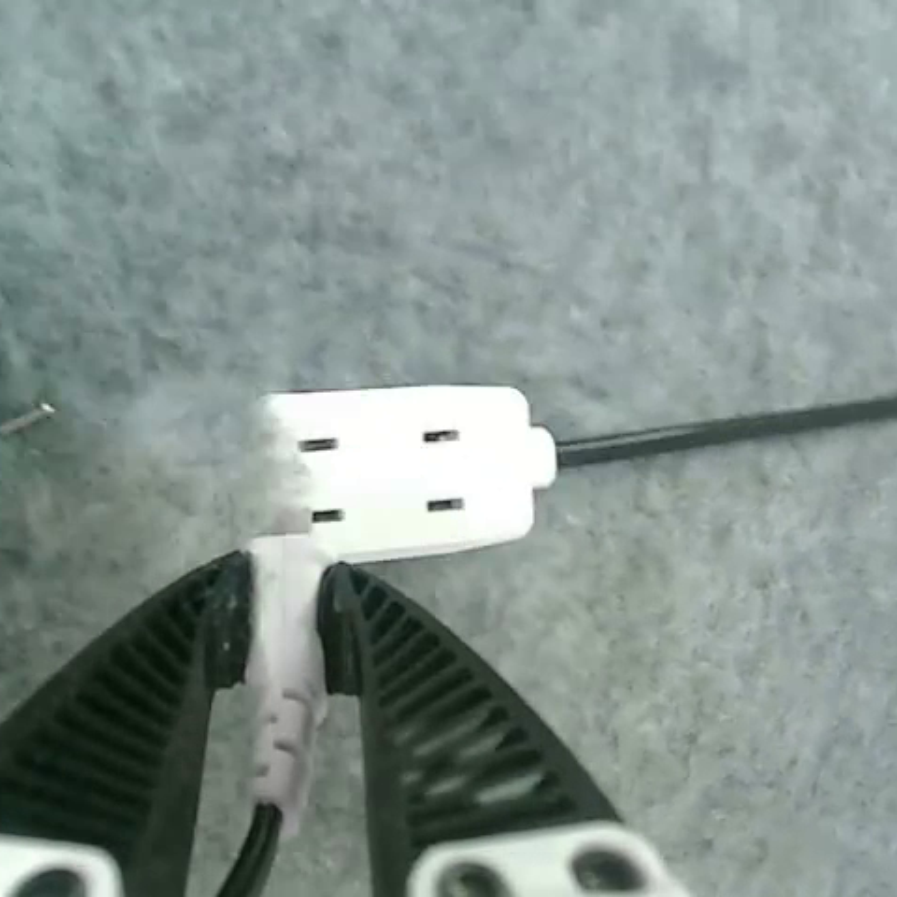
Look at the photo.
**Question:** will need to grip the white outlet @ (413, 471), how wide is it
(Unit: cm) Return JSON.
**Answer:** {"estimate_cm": 3.1}

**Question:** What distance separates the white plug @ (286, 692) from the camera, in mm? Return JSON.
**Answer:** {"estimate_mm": 123}

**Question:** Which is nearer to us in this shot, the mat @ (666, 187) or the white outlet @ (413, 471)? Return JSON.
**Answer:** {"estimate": "white outlet"}

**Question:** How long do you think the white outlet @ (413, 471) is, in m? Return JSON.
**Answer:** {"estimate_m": 0.049}

